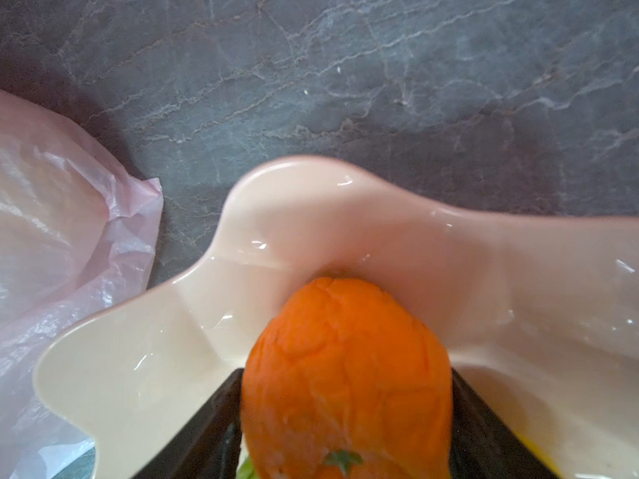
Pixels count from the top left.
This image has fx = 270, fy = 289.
Query: Report the horizontal and vertical correction that brings the gripper in line with the plastic bag located at (60, 220).
Result: left 126 mm / up 36 mm
Query: Side offset from my fingertips to the orange?
Result: right 3 mm
Query: In the wrist-mounted camera's picture, how far above or below the tool's aim does the orange appear?
Result: up 27 mm
Query: Along the tool's pointing axis, how far past the tip is the plastic bag located at (60, 220)?
Result: 52 mm
